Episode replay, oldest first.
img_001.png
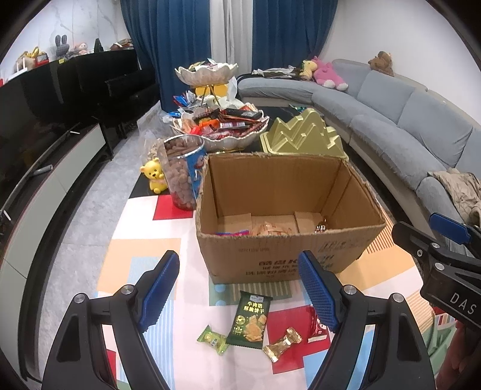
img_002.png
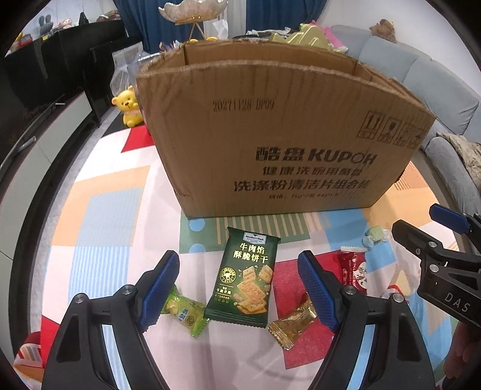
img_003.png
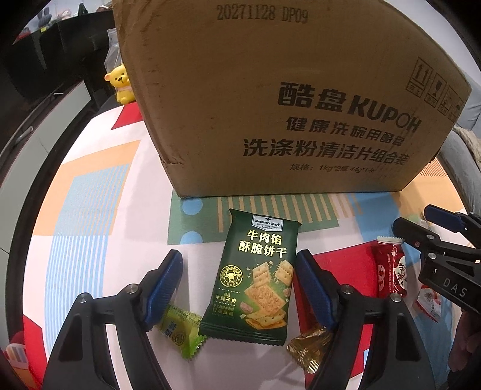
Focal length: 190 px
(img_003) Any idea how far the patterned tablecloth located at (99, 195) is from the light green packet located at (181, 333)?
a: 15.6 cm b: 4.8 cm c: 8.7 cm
a
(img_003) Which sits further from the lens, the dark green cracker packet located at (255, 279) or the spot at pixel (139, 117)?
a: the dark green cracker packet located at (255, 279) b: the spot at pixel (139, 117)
b
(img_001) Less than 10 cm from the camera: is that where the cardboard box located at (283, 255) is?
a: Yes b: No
b
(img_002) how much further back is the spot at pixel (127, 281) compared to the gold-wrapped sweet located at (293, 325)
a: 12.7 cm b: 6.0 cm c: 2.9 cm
c
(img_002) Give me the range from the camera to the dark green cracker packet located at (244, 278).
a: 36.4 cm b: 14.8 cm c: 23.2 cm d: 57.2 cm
b
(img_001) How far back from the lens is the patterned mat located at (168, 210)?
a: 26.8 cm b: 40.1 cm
b
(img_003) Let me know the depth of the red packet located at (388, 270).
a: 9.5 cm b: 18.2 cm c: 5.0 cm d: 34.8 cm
a
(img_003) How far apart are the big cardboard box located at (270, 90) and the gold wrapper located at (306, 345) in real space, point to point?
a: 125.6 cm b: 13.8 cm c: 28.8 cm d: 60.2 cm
b
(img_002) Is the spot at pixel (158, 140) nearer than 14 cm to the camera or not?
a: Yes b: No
a
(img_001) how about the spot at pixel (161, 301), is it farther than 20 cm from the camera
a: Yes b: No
b
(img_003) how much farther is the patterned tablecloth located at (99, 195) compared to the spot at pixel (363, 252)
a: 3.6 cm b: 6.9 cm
a
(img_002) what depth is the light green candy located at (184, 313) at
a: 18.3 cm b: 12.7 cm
b
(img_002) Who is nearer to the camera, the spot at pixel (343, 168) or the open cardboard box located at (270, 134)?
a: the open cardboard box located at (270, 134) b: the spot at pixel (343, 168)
a
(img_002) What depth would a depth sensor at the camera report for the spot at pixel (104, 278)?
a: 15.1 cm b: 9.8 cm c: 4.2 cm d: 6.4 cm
a
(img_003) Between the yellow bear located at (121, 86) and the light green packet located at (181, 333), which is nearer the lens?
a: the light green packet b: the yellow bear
a
